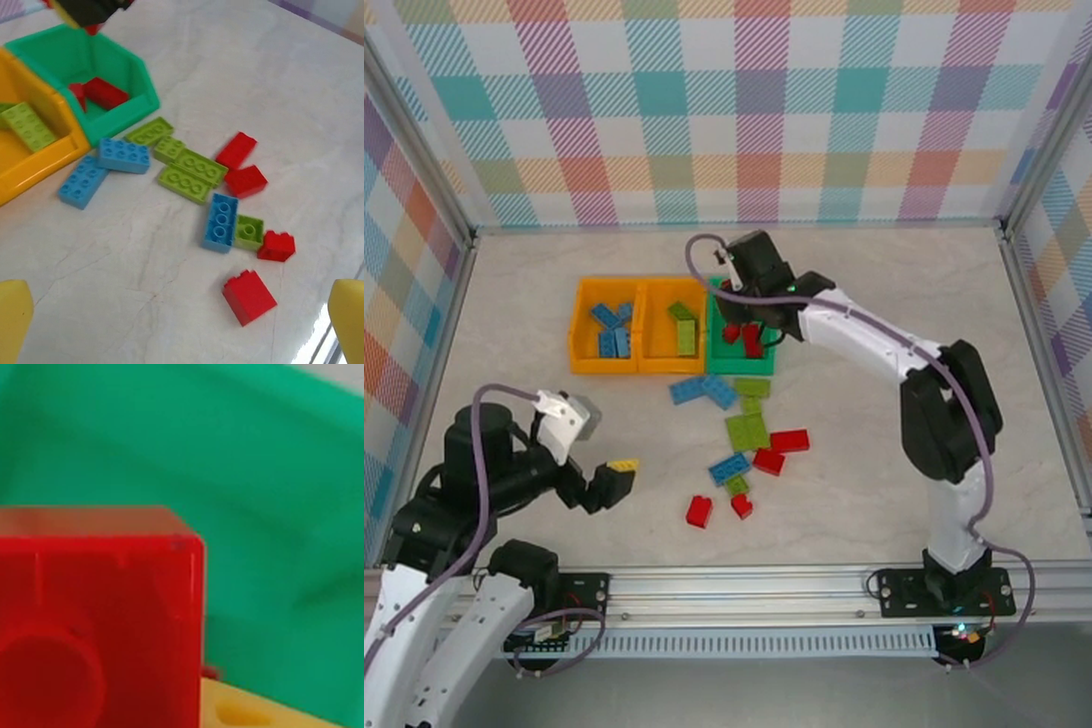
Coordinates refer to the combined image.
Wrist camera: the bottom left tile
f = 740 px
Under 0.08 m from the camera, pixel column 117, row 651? Yes.
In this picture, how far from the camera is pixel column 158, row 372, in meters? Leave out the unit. 0.19
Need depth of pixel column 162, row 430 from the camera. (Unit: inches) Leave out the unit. 9
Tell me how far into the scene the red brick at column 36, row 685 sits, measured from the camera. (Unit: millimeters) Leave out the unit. 63
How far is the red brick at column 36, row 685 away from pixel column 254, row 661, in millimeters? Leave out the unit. 183
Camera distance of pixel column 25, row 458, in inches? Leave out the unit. 9
